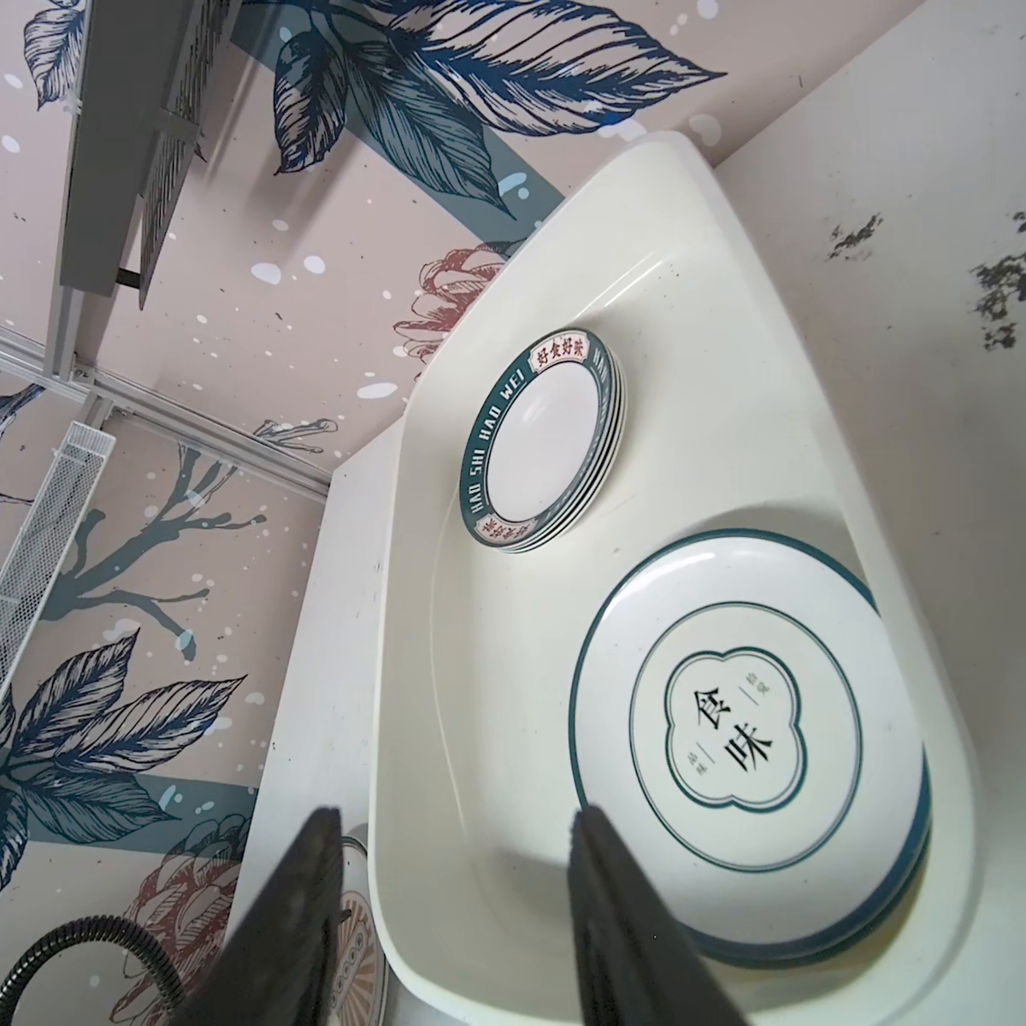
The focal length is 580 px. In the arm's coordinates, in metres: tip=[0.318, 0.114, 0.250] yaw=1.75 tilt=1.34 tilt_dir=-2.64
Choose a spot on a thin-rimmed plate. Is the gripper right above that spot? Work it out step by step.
Thin-rimmed plate: at (745, 732)
Spot straight below the gripper: (977, 934)
Offset right in the image ≈ -0.052 m
Offset up in the image ≈ 0.081 m
Image right, in the arm's axes = (cos(yaw), sin(yaw)) = (cos(1.75), sin(1.75)) = (-0.178, 0.984)
Image up, in the arm's axes = (-sin(yaw), cos(yaw)) = (-0.984, -0.178)
Move = offset right × image right + offset up × image up = -0.052 × (-0.178, 0.984) + 0.081 × (-0.984, -0.178) = (-0.070, -0.066) m
Target = tip + move = (0.318, 0.114) + (-0.070, -0.066) = (0.248, 0.048) m
Length of the move = √((-0.070)² + (-0.066)²) = 0.096 m
Lined up (within 0.02 m)? 0.096 ≥ 0.02, so no
